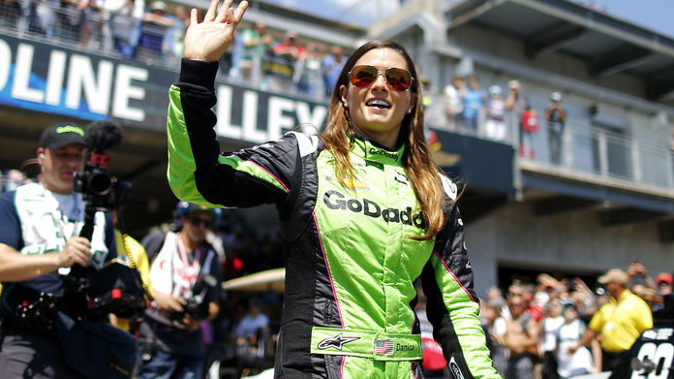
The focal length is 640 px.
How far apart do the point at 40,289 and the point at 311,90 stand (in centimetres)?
1033

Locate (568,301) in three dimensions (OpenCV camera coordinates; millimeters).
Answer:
(3544, 1717, 9833)

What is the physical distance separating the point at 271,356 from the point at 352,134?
813cm

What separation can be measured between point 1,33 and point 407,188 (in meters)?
10.0

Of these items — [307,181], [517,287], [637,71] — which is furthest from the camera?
[637,71]

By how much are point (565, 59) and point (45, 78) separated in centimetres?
1643

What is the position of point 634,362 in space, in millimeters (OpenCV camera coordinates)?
(1878, 1088, 4067)

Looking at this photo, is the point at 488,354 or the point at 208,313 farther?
the point at 208,313

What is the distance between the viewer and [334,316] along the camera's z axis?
1.91m

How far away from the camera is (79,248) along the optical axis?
9.75 feet

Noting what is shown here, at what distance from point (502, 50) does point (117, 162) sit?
12.0m

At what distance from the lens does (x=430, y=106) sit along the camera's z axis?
1438 cm

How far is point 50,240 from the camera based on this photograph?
329cm

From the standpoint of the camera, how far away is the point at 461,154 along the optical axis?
14.5 metres

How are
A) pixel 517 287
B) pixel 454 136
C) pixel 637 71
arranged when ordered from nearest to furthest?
pixel 517 287 → pixel 454 136 → pixel 637 71

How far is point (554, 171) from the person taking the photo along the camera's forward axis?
632 inches

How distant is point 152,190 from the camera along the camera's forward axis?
1699 centimetres

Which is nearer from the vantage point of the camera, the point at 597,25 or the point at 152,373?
the point at 152,373

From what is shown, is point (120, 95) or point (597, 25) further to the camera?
point (597, 25)

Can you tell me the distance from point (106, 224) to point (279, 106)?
932 cm

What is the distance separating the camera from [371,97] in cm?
225

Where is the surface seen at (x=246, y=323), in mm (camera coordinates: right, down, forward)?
(-1926, 2842, 13555)

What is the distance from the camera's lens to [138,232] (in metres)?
22.8
